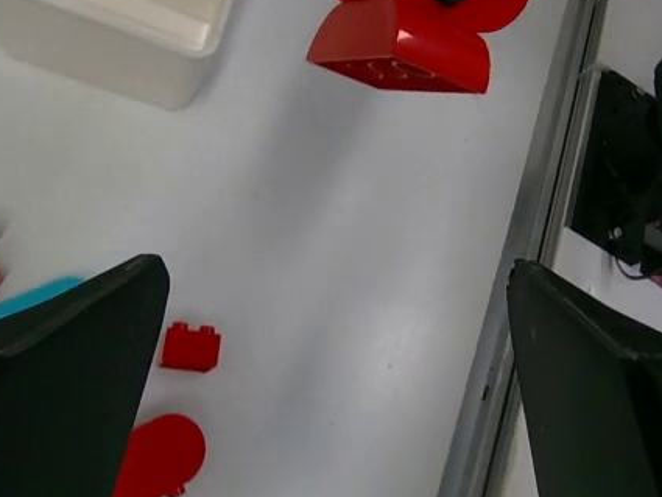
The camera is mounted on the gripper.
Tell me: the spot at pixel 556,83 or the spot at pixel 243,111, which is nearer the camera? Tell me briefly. The spot at pixel 243,111, I think.
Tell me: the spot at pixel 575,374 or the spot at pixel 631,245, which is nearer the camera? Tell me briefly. The spot at pixel 575,374, I think.
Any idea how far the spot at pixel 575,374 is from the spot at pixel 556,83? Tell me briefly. Looks like 21.4 inches.
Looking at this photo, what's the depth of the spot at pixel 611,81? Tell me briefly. I'd say 23.1 inches.
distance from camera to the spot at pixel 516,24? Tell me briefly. Estimated at 22.8 inches.
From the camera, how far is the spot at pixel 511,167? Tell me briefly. 20.5 inches, roughly.
